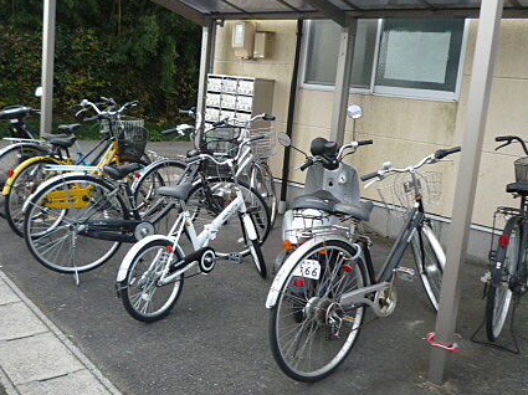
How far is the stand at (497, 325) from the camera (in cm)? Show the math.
Opposite edges: (509, 288), (509, 352)
True size: about 35.7 cm
Apparent size = 352 - 288 = 64 px
Focal length: about 570 px
Distance from the camera = focal length * true size / apparent size = 570 * 35.7 / 64 = 318.0 cm
